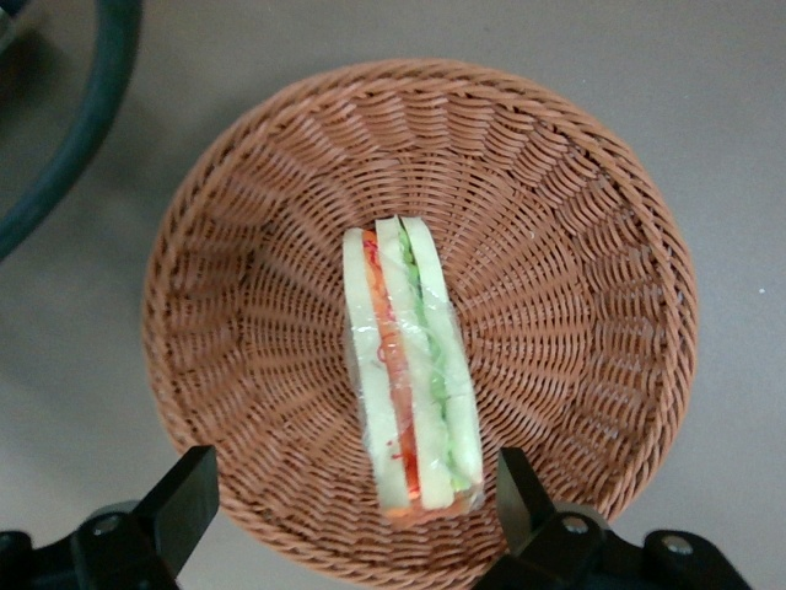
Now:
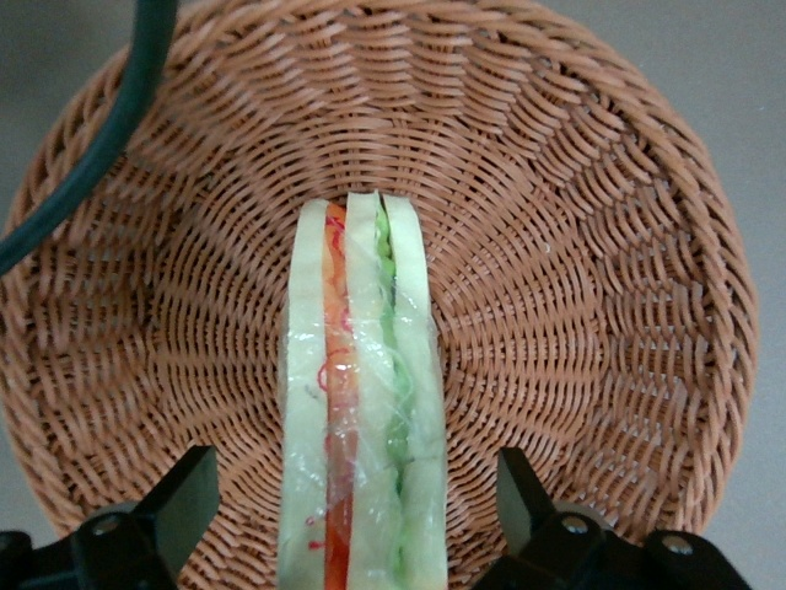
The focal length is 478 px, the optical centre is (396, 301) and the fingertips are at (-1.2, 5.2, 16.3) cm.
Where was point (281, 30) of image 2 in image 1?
[311, 117]
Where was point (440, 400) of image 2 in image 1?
[463, 357]
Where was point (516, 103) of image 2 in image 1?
[489, 134]
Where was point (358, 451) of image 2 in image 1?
[413, 397]
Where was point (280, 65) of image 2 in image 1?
[313, 138]
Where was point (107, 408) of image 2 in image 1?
[224, 405]
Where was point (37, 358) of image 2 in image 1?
[176, 374]
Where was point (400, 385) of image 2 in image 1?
[434, 350]
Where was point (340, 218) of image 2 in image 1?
[373, 240]
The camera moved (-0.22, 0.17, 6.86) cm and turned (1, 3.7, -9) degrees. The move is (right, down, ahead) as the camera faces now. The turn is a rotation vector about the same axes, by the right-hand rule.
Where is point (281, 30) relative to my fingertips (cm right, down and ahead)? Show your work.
Match in image 1: (311, 117)
Lens distortion: small
Without the rotation = (311, 117) rotated by (-1, -3.7, 9) degrees = (309, 111)
Disparity in y = 111 - 30 = 81 px
Pixels from centre = 111 - 301 = -190 px
Depth = (focal length * move down - pixels from centre * move ahead) / disparity = (478 * 0.17 - (-190) * 6.86) / 81 = (81.26 - (-1303.4)) / 81 = 1384.66 / 81 = 17.1 cm
Right of the camera = (x - centre x) * depth / focal length = (281 - 396) * 17.1 / 478 = -4.1 cm
Down from the camera = (y - centre y) * depth / focal length = (30 - 301) * 17.1 / 478 = -9.7 cm
From the fingertips = (right, down, depth) - fingertips = (-4.1, -9.7, 17.1) - (-1.2, 5.2, 16.3) = (-2.9, -14.9, 0.8) cm
Between the fingers? no
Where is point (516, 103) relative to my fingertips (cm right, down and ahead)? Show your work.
Match in image 1: (489, 134)
Lens distortion: small
Without the rotation = (489, 134) rotated by (-1, -3.7, 9) degrees = (481, 159)
Disparity in y = 159 - 103 = 56 px
Pixels from centre = 159 - 301 = -142 px
Depth = (focal length * move down - pixels from centre * move ahead) / disparity = (478 * 0.17 - (-142) * 6.86) / 56 = (81.26 - (-974.12)) / 56 = 1055.38 / 56 = 18.8 cm
Right of the camera = (x - centre x) * depth / focal length = (516 - 396) * 18.8 / 478 = 4.7 cm
Down from the camera = (y - centre y) * depth / focal length = (103 - 301) * 18.8 / 478 = -7.8 cm
From the fingertips = (right, down, depth) - fingertips = (4.7, -7.8, 18.8) - (-1.2, 5.2, 16.3) = (5.9, -13.0, 2.5) cm
Between the fingers? no
